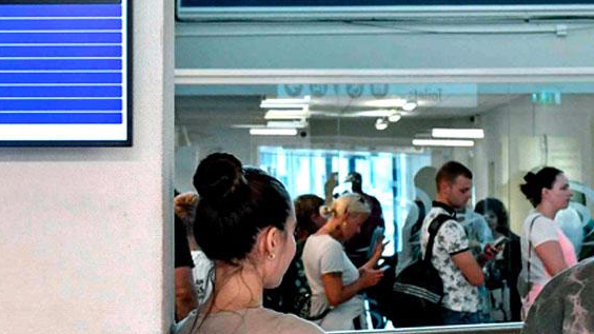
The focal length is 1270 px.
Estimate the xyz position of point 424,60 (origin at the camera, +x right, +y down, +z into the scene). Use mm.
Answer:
(1122, -933, 11144)

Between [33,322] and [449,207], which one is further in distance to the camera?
[449,207]

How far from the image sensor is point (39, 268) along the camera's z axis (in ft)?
8.84

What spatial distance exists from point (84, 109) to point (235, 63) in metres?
8.60

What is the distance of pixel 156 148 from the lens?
2.68 metres

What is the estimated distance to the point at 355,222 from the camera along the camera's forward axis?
7.19 metres

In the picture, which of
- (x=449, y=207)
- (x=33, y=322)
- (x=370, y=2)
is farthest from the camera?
(x=370, y=2)

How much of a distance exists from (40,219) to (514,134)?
17.0 ft

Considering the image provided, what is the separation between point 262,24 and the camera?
36.4 feet

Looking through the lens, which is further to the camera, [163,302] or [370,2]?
[370,2]

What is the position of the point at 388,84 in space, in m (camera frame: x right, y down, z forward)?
(0.55, -0.49, 7.61)

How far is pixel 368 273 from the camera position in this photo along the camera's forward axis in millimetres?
6703

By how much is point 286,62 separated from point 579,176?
4.33 meters

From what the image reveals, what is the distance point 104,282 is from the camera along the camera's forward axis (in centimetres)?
268

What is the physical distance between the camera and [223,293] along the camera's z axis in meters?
2.62

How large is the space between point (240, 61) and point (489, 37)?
2.18 metres

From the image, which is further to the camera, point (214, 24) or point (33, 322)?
point (214, 24)

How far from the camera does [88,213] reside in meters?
2.69

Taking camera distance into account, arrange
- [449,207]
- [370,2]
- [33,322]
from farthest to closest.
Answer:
1. [370,2]
2. [449,207]
3. [33,322]

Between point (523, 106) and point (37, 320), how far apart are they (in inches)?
207

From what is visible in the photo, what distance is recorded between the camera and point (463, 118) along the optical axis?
24.9 feet

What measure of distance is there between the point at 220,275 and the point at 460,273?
423cm

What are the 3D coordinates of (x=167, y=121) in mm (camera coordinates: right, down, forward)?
(-277, -97, 2742)
